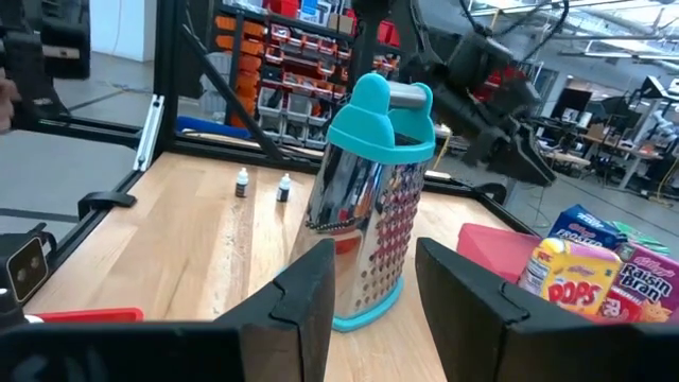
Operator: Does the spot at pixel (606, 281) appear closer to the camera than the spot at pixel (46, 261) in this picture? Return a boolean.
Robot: False
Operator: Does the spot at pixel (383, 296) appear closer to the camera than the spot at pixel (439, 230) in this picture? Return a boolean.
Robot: True
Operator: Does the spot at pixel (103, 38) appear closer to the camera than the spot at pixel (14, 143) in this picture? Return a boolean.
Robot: False
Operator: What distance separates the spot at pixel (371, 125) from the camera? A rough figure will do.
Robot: 12 in.
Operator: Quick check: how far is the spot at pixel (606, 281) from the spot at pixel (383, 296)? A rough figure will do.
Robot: 9 in.
